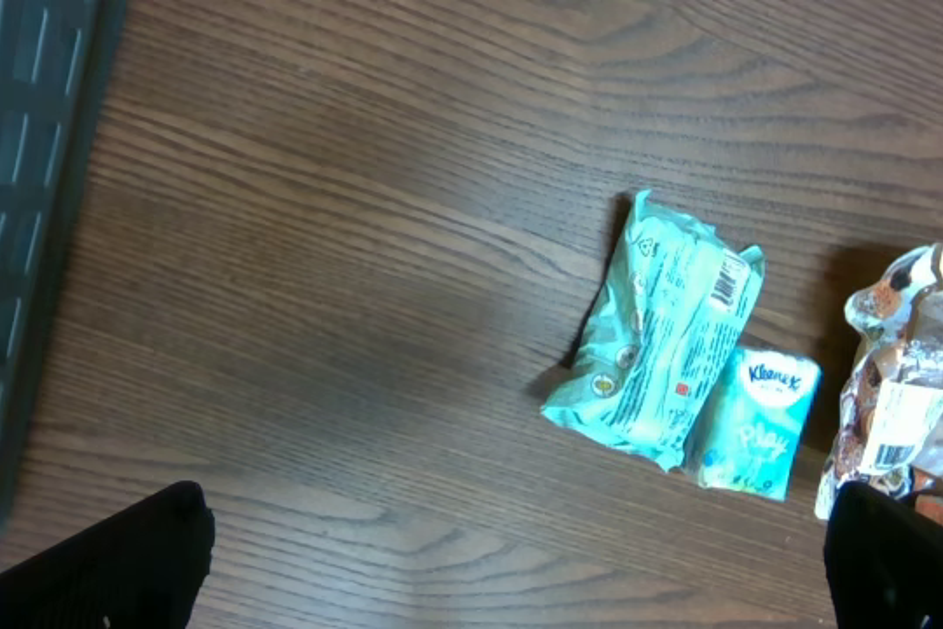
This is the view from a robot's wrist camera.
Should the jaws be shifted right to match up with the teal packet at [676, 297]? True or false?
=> True
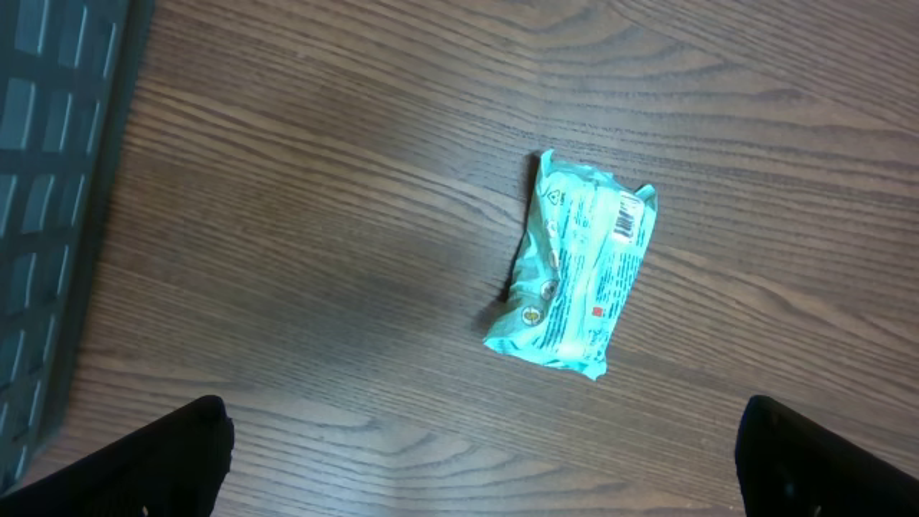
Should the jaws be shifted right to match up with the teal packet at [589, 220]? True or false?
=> True
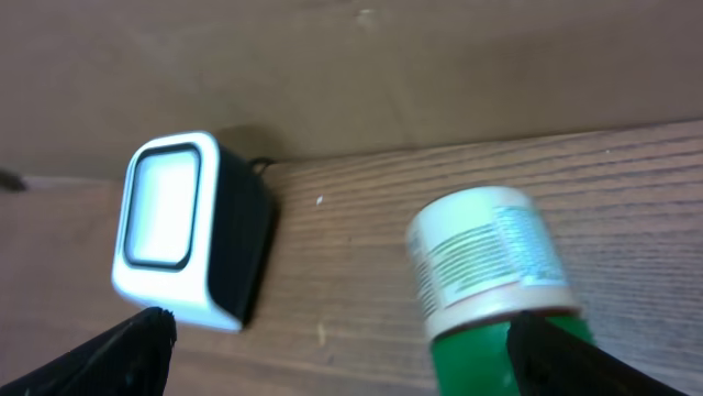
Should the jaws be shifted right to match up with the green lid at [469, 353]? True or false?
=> True
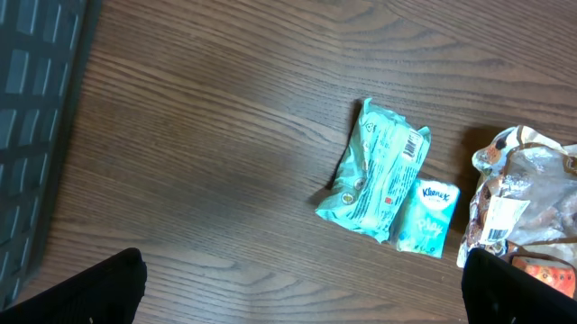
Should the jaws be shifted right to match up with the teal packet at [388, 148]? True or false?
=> True
